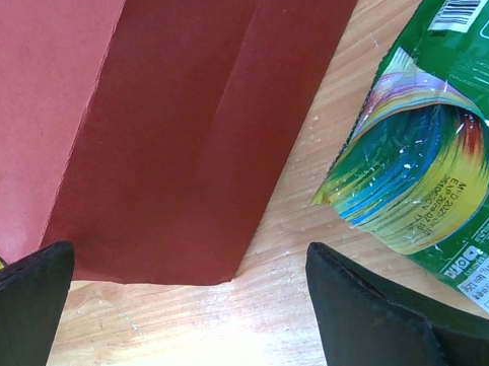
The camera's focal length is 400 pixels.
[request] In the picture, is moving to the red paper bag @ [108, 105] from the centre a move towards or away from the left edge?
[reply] Towards
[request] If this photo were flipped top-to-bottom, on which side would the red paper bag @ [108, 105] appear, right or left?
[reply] Left
